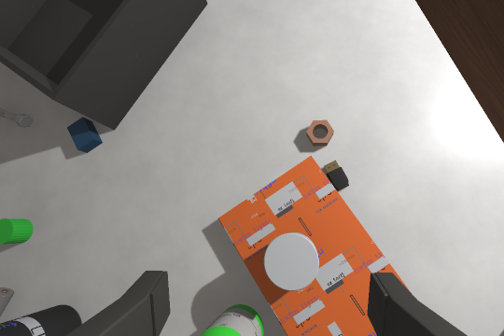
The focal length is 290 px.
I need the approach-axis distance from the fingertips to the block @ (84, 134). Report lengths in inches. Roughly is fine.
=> approx. 9 in
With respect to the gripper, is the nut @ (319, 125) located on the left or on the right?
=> right
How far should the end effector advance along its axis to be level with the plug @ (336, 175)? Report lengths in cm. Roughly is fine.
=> approx. 17 cm
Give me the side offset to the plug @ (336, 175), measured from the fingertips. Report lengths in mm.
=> 71 mm to the right
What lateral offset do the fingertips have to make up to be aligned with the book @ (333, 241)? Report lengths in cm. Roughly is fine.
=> 6 cm to the right
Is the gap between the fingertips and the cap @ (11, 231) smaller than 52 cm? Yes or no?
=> yes
